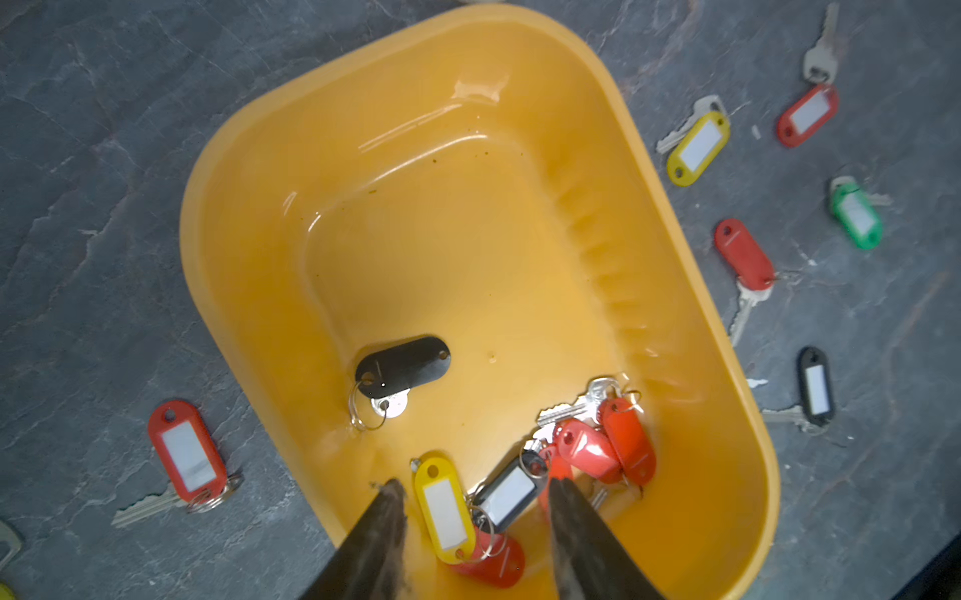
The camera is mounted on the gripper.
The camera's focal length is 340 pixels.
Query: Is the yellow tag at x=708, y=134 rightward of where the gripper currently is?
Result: yes
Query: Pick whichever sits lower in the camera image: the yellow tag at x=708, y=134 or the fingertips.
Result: the fingertips
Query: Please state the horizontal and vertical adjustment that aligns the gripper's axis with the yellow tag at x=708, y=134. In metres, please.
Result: right by 0.143, up by 0.082
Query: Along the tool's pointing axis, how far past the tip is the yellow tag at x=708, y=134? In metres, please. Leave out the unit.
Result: 0.165
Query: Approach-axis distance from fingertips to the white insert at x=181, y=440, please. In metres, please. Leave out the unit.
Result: 0.054
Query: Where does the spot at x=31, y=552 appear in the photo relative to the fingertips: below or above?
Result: below
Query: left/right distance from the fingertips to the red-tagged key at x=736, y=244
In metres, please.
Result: right by 0.163
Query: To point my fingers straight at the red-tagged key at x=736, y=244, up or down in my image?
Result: up
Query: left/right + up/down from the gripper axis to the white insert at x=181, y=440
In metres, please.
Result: left by 0.142, down by 0.040
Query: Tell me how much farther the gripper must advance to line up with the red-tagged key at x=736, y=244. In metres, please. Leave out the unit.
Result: 0.142
